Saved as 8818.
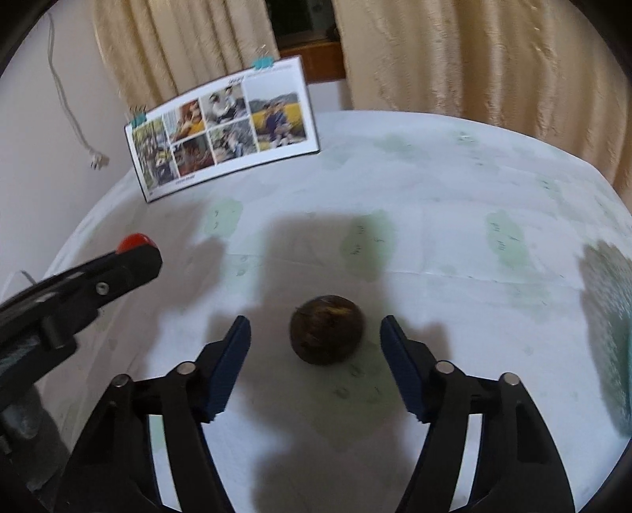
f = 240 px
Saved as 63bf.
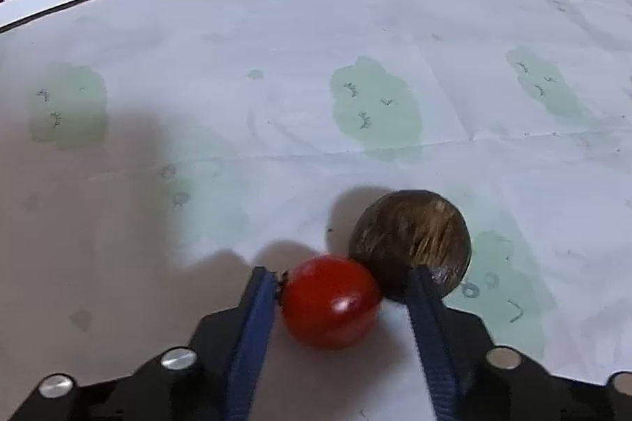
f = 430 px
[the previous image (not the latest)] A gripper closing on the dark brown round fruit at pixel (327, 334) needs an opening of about 0.040 m.
